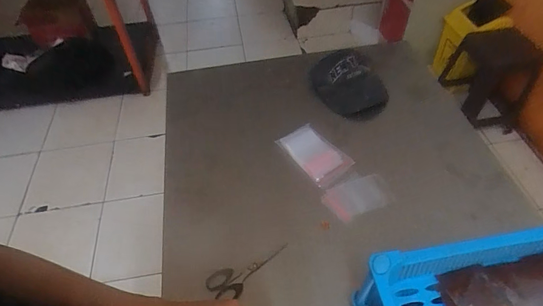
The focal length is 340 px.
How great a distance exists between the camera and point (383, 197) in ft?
2.219

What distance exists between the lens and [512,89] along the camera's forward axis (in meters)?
1.575

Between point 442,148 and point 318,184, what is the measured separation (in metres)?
0.282

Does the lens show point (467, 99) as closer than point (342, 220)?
No

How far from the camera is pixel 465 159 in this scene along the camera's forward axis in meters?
0.714

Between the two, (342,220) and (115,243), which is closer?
(342,220)

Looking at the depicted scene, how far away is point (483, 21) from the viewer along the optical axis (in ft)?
5.435

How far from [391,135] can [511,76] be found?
3.794ft

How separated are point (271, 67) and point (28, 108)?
2.143 metres

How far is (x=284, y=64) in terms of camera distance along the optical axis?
93.5 cm

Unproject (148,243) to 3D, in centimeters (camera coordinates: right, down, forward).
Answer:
(-57.3, 42.3, 158.9)

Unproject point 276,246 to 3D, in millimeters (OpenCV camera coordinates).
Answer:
(10, 170, 618)

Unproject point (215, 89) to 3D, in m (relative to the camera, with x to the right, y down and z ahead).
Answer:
(-0.151, -0.173, 0.931)

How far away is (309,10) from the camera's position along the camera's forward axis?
2283 millimetres

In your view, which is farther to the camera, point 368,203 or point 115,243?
point 115,243

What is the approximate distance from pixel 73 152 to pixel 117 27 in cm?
83.2

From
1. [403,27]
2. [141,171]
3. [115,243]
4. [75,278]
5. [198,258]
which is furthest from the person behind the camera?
[403,27]

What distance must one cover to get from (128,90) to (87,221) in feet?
3.262

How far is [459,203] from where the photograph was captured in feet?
2.184

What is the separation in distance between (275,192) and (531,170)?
156.1cm

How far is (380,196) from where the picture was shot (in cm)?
67.6

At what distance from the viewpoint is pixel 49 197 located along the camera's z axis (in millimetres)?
1734

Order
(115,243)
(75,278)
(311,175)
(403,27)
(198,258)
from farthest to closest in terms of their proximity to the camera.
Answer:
(403,27), (115,243), (311,175), (198,258), (75,278)
